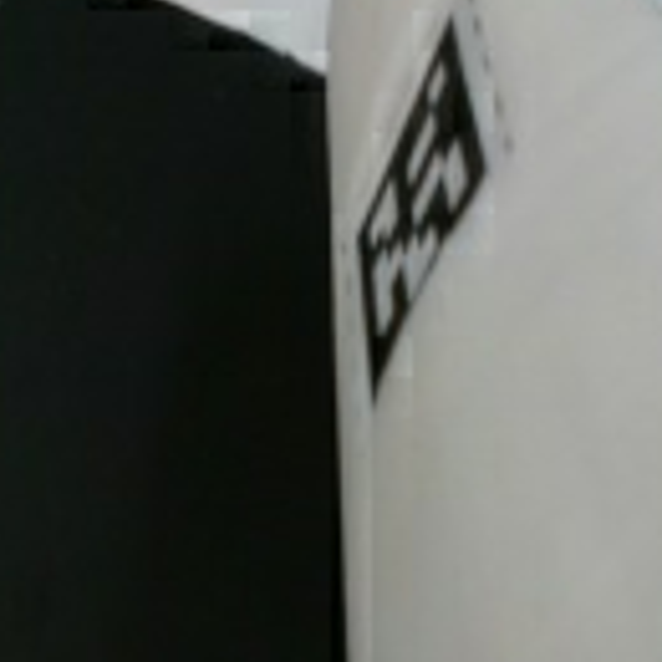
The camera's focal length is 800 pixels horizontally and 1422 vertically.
> So how far away from us is pixel column 12, row 28 in this picture?
A: 40.2 centimeters
B: 22.5 centimeters
B
> does pixel column 33, row 501 exceed 30 centimeters in distance from the camera
A: Yes
B: No
B
> Between pixel column 236, row 63 and pixel column 333, row 623, which is further from where the shot was taken?
A: pixel column 236, row 63
B: pixel column 333, row 623
A
> Depth to pixel column 328, row 404, please.
A: 6.9 centimeters
B: 11.5 centimeters
C: 19.3 centimeters
D: 4.1 centimeters
C
> Estimate the camera's range to pixel column 68, row 175.
A: 30.6 centimeters
B: 14.9 centimeters
C: 21.3 centimeters
C
> Tell me how far into the scene pixel column 119, row 287 sits, measured from the camera.
A: 33.9 centimeters
B: 20.5 centimeters
C: 56.1 centimeters
D: 92.8 centimeters
B
> Let me check the distance from pixel column 236, row 63 to pixel column 328, row 404.
A: 6.1 centimeters
B: 3.4 centimeters
C: 10.9 centimeters
A
> Please give distance of pixel column 68, row 175 from pixel column 12, row 28.
A: 1.9 centimeters
B: 3.2 centimeters
B
